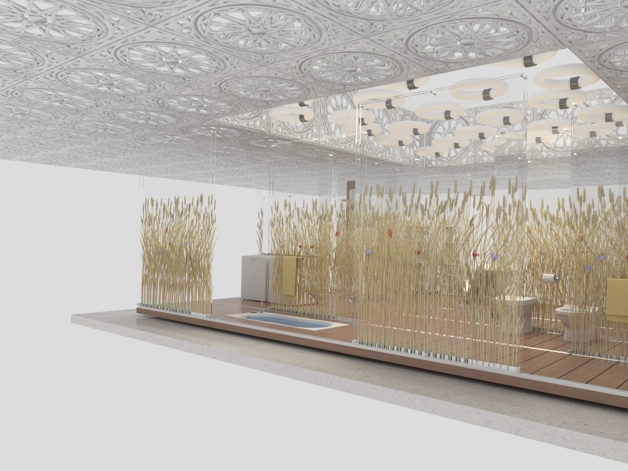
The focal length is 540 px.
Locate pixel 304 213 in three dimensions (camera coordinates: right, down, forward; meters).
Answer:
(-0.14, -0.33, 8.05)

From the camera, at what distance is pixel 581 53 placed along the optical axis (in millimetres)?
4742

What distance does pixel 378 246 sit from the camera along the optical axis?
5.68m

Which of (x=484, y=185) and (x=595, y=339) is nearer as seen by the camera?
(x=484, y=185)

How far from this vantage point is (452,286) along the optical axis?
5.12 metres

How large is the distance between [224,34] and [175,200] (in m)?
3.98

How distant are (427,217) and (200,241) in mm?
3583

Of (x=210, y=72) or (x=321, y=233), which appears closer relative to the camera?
(x=210, y=72)

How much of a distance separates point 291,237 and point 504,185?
13.1 feet

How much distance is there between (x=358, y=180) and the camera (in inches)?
231

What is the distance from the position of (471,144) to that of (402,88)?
196cm

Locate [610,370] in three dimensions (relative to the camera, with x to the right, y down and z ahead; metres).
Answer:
(2.68, 1.22, 4.92)

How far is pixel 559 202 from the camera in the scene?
6.88 m

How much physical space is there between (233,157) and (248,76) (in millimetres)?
5744

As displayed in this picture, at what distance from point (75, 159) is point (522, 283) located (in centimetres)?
1057

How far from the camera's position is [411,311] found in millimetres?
5401

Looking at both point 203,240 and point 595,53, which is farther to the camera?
point 203,240

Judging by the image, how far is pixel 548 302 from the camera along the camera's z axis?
695 centimetres

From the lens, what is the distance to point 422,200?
5345 mm

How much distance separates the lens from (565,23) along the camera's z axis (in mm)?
4108

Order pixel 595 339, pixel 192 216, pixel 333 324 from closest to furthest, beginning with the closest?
pixel 595 339 → pixel 333 324 → pixel 192 216

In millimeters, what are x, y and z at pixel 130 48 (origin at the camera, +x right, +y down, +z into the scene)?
(-1648, -1687, 4896)

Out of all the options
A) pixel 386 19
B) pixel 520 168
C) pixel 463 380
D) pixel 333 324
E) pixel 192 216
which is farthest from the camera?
pixel 192 216
